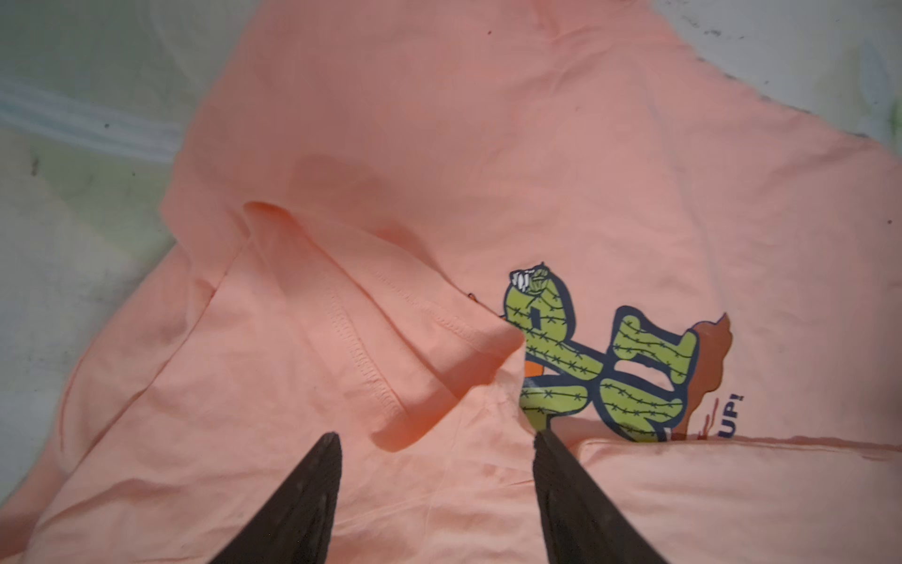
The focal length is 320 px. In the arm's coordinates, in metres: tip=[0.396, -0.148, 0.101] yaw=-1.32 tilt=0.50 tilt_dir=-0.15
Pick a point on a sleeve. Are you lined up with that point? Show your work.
Sleeve: at (390, 342)
Where the gripper would land: (404, 366)
Offset right in the image ≈ -0.008 m
Offset up in the image ≈ 0.013 m
Image right, in the arm's axes = (cos(yaw), sin(yaw)) = (cos(-1.32), sin(-1.32)) = (0.248, -0.969)
Image up, in the arm's axes = (-sin(yaw), cos(yaw)) = (0.969, 0.248)
Move = offset right * image right + offset up * image up = -0.008 * (0.248, -0.969) + 0.013 * (0.969, 0.248) = (0.011, 0.011) m
Goal = tip + move = (0.396, -0.148) + (0.011, 0.011) = (0.407, -0.137) m
Length of the move = sqrt(0.011^2 + 0.011^2) = 0.016 m
Lined up (within 0.02 m)? 0.016 < 0.02, so yes
